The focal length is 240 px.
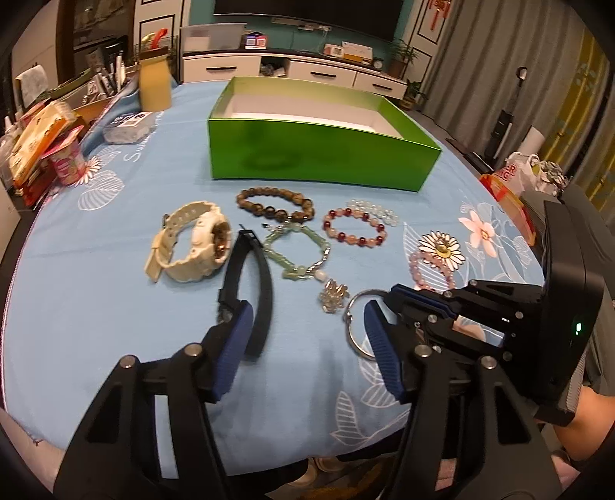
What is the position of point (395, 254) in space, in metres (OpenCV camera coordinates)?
(0.088, 0.011, 0.224)

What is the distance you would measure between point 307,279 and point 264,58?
1.995 meters

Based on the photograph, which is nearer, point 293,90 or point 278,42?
point 293,90

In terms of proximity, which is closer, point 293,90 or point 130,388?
point 130,388

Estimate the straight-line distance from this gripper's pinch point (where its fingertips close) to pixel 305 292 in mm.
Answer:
51

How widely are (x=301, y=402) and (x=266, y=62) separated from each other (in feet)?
6.881

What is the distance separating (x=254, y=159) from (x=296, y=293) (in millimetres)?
144

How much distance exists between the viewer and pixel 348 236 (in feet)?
0.724

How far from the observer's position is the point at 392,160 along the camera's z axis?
254 mm

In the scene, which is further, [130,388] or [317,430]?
[317,430]

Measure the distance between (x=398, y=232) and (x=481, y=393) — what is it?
215mm

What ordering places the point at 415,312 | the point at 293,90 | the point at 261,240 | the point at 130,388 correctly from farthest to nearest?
the point at 293,90 > the point at 261,240 > the point at 415,312 > the point at 130,388

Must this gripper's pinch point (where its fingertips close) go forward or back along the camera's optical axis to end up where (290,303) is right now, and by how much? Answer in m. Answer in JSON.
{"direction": "forward", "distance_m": 0.043}

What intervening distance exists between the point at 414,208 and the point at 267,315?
227 mm

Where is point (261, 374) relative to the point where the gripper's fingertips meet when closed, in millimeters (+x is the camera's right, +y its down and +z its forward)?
(-30, 51, 6)

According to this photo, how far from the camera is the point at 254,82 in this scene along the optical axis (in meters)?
0.320

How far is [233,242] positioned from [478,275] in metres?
0.276

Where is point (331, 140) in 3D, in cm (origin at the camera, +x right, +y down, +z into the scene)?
(2.4, -10.6, 22.5)

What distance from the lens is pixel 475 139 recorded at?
5.793 feet

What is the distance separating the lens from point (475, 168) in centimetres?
161.9

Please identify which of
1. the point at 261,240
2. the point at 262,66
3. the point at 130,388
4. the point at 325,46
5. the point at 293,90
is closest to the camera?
the point at 130,388

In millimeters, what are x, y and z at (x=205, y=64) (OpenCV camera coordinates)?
(-756, -1326, 1250)

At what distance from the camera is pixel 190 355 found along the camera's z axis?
6.7 cm

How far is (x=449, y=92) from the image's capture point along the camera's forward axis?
1870 mm

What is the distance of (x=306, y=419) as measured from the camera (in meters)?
0.121

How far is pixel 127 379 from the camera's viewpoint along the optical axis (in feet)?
0.162

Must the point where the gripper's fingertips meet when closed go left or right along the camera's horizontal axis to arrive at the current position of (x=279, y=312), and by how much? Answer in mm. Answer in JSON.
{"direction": "left", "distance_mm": 20}
